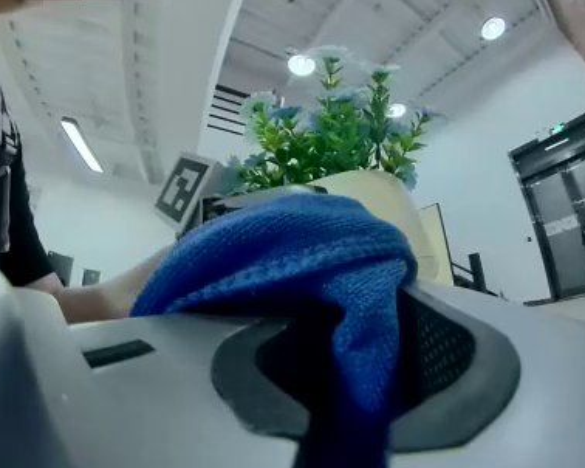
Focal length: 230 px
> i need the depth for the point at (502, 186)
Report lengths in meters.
3.52 metres
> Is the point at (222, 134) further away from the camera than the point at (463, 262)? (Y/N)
N
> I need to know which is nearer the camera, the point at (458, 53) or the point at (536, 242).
the point at (536, 242)
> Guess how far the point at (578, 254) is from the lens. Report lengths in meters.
2.30 metres
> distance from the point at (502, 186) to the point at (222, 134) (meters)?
5.38 metres
